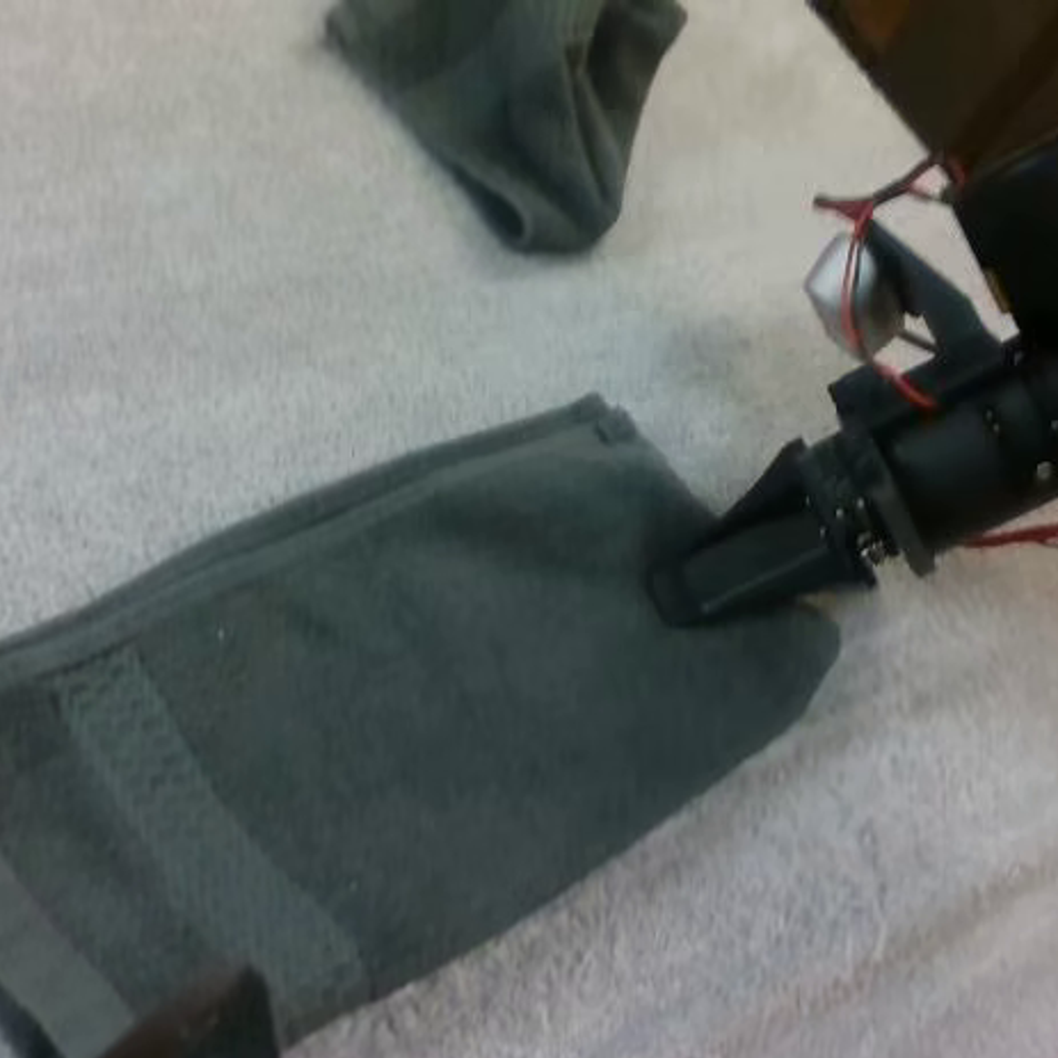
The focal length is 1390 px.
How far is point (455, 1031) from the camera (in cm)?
33.7
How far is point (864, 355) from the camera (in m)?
0.424
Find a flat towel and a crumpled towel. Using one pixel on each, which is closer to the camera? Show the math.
Flat towel: at (378, 711), depth ≈ 37.1 cm
Crumpled towel: at (515, 103), depth ≈ 50.5 cm
Comparison: 37.1 < 50.5
Closer to the camera: flat towel
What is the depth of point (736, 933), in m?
0.383
